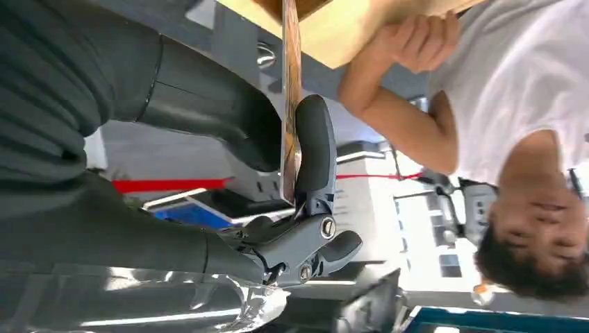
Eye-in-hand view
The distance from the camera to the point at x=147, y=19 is 1.49 metres.
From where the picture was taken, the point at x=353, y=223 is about 5.00 metres away.
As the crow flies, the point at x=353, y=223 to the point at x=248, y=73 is 4.02 metres.
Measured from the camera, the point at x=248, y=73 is 1.41 metres away.
